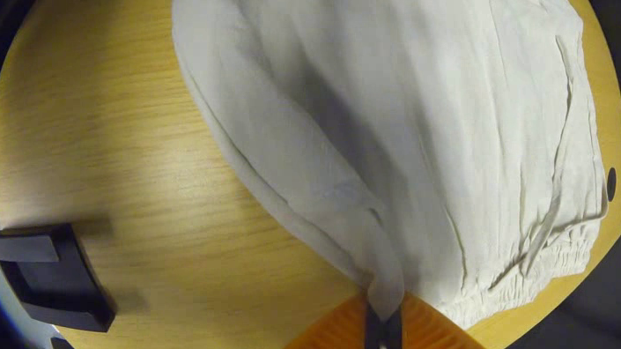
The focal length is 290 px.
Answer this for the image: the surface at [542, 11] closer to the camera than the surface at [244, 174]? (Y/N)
N.
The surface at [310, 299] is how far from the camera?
Approx. 5.2 inches.
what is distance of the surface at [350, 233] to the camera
Approx. 4.9 inches.
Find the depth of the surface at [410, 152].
Approx. 5.3 inches.
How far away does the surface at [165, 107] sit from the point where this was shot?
Approx. 4.6 inches.
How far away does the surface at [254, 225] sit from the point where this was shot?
Approx. 5.0 inches.
